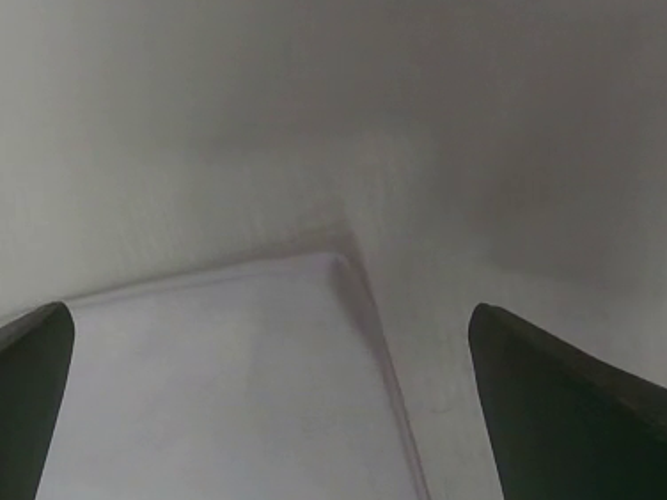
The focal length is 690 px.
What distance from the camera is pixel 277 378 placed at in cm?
21.1

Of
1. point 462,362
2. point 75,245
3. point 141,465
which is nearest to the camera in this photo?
point 462,362

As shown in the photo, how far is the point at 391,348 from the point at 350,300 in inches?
0.69

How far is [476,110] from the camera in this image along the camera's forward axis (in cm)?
16.8

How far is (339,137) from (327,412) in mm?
84

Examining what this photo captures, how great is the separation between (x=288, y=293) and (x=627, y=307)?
8.8 cm

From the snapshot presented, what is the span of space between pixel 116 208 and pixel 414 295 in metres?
0.09

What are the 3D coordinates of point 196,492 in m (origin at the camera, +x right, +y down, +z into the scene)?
(-0.048, 0.084, 0.239)

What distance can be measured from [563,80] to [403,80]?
3.6 centimetres

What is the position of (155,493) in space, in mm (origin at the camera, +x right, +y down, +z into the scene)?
(-64, 88, 246)

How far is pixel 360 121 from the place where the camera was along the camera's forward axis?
17.7 cm

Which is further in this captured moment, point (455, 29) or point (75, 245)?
point (75, 245)

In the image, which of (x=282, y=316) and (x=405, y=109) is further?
(x=282, y=316)

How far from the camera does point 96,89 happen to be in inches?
7.74

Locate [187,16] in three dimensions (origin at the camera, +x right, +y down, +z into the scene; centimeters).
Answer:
(-3.9, -6.3, 18.1)

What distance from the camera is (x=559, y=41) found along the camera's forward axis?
0.16m

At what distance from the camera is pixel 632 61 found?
15.4 centimetres

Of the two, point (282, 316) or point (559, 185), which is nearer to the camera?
point (559, 185)

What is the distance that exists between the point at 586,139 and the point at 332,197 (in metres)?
0.06

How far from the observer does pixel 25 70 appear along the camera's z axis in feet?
0.66

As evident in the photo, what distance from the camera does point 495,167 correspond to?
171 mm

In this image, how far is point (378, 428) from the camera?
0.21 meters

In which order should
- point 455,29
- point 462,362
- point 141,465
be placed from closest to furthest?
point 455,29
point 462,362
point 141,465
